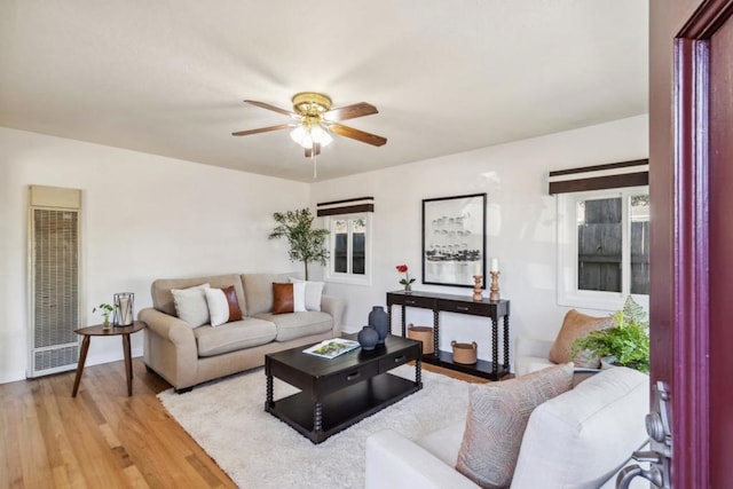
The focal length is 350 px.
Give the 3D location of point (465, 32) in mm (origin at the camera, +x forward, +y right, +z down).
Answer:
(1855, 519, -1110)

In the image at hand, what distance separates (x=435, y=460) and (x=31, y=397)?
356 cm

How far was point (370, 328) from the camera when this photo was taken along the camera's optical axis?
290 centimetres

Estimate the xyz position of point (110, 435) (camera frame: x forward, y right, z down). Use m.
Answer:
(2.40, -1.74, 1.30)

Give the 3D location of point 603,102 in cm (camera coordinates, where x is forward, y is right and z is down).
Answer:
(271, 181, -109)

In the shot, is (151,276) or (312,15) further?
(151,276)

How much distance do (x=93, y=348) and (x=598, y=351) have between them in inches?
183

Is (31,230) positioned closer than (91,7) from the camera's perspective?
No

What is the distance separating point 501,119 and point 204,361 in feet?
11.2

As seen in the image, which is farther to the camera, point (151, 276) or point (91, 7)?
point (151, 276)

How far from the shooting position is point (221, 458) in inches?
84.7

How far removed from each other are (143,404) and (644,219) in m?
4.43

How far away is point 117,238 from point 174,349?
1.75 metres

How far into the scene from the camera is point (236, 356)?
11.2ft

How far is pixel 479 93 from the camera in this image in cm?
257

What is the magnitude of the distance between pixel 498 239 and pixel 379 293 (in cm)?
184

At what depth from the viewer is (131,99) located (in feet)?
8.61

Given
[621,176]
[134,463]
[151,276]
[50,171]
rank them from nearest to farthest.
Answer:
1. [134,463]
2. [621,176]
3. [50,171]
4. [151,276]

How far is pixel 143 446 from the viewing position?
2.29 metres

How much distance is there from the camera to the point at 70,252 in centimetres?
361

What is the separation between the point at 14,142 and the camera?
3377 mm

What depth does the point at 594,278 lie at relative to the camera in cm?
326

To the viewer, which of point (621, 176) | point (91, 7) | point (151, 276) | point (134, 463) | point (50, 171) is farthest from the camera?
point (151, 276)
